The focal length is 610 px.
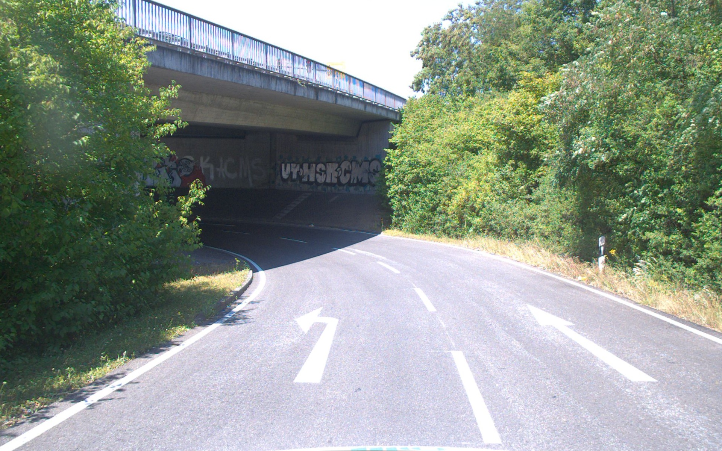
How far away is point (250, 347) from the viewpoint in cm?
751

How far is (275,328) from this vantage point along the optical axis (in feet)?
28.7

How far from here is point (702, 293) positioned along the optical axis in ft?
30.9

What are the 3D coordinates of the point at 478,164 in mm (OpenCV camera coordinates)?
(4645, -2293, 25265)

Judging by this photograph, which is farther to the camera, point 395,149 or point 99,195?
point 395,149

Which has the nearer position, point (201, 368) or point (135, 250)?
point (201, 368)

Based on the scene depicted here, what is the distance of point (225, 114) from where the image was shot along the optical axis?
75.8 feet

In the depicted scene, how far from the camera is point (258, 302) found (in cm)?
1157

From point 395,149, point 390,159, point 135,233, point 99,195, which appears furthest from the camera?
point 395,149

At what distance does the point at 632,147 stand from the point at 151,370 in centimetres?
1096

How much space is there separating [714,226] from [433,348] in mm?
6164

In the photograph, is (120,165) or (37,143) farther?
(120,165)

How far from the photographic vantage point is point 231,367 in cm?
656

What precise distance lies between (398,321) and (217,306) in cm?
301

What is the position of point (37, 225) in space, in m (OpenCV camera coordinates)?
(-4.10, 0.04, 7.54)

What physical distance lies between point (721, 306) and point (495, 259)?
9.92m

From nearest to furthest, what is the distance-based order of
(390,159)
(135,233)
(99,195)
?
1. (99,195)
2. (135,233)
3. (390,159)

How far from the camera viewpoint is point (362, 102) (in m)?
30.7

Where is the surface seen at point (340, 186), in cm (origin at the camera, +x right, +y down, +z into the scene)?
(-179, -225, 4085)

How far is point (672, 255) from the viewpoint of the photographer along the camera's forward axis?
11.6 m

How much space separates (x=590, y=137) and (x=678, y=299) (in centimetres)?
462

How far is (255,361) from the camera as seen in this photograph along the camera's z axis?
669 centimetres

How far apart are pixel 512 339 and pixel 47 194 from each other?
6499mm
